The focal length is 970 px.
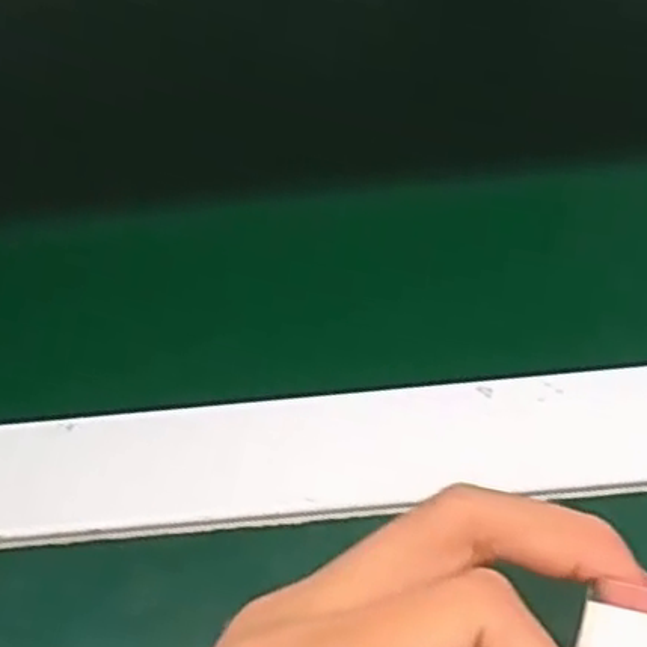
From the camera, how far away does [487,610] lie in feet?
0.628

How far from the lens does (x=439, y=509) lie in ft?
0.692

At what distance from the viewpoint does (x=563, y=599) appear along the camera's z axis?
0.212 metres

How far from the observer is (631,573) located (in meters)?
0.203

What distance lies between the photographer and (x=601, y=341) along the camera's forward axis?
34.0cm

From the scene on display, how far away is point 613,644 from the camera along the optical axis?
20.2 centimetres

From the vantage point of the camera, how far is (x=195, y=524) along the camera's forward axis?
0.978 ft

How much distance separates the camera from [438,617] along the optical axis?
7.45 inches
